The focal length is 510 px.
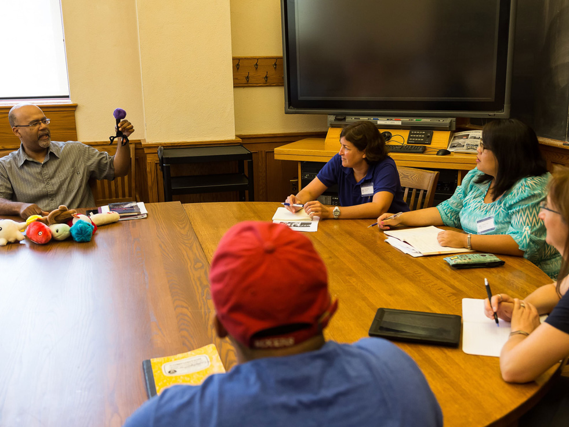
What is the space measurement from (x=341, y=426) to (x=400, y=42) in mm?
3450

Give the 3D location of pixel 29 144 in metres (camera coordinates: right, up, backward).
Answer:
(-1.43, 0.39, -2.86)

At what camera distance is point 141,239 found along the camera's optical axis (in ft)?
6.83

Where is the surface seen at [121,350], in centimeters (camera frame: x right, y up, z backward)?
(-40, -33, -124)

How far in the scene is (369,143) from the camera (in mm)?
2502

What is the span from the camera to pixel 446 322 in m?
1.27

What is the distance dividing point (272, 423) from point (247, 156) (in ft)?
10.3

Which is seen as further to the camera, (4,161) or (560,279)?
(4,161)

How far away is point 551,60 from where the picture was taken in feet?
9.59

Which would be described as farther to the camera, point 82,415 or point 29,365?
point 29,365

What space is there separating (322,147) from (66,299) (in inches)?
106

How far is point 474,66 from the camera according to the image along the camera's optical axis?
11.1ft

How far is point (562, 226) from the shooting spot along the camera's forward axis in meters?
1.12

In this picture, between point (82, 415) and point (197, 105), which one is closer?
point (82, 415)

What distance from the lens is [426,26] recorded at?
3.52 m

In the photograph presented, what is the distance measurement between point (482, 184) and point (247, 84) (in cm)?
263

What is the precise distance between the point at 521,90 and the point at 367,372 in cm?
316

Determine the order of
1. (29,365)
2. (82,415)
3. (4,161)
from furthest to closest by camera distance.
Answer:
(4,161) > (29,365) > (82,415)

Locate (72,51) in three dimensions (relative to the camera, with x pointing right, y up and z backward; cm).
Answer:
(-166, 127, -398)

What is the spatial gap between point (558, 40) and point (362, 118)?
1.47m

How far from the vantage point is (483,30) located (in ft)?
10.8

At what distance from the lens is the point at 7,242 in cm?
205

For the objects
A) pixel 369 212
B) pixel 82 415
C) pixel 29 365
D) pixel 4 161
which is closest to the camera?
pixel 82 415
